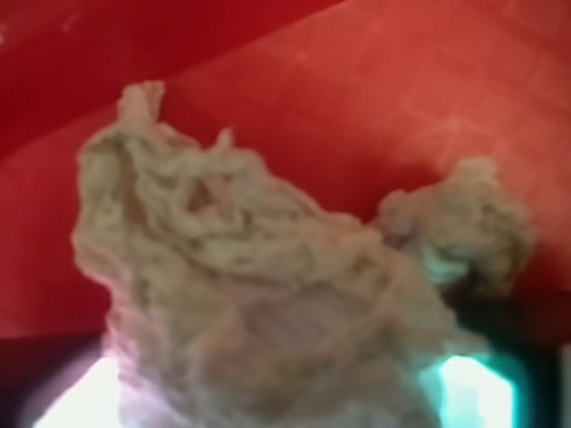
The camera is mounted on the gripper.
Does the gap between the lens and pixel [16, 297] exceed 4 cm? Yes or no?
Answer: yes
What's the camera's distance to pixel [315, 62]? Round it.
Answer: 7 cm, roughly.
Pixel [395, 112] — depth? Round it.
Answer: The camera is 7 cm from pixel [395, 112].
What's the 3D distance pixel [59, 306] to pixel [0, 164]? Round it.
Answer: Straight line: 3 cm.
